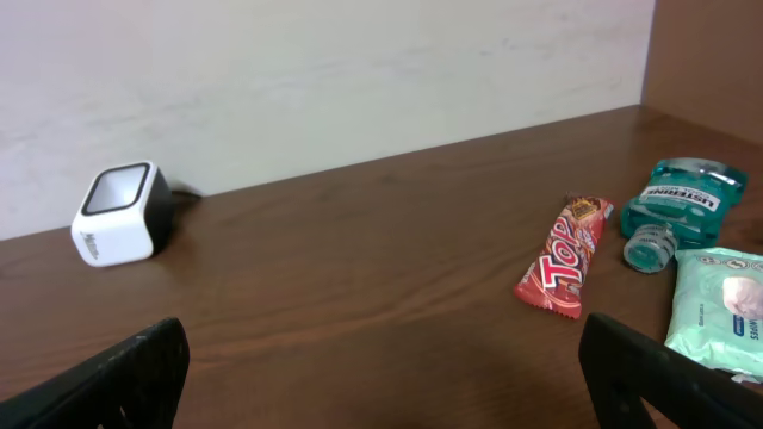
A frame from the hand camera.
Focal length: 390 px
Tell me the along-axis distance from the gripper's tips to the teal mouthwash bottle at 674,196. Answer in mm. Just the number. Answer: 245
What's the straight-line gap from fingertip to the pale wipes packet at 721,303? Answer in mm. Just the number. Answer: 271
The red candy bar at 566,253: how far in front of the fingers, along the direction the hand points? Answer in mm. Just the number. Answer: 210
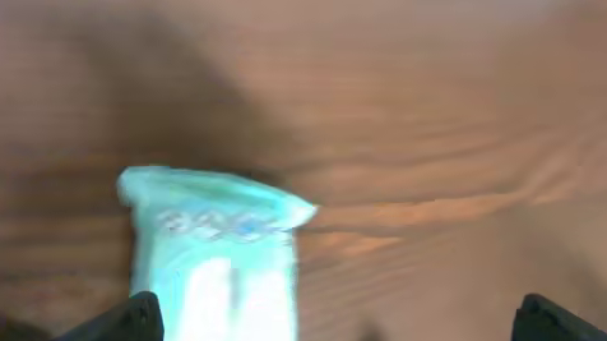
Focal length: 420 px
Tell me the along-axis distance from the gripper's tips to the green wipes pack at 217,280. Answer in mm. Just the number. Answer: 51
